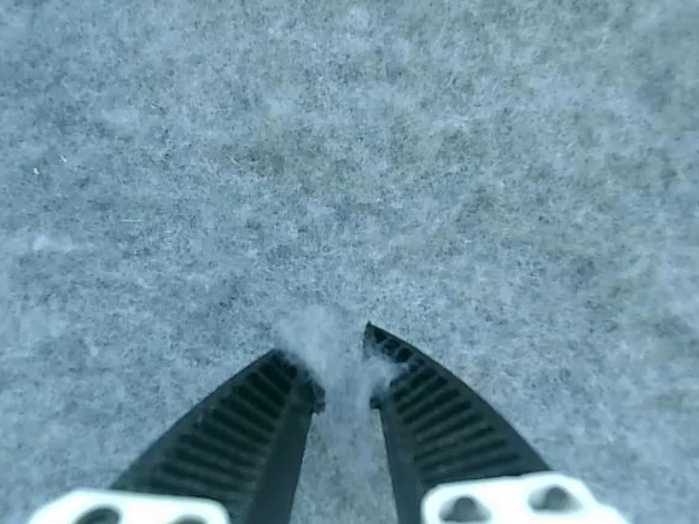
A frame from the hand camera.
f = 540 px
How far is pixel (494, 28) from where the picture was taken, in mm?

about 136 mm

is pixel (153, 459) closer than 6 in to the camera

yes

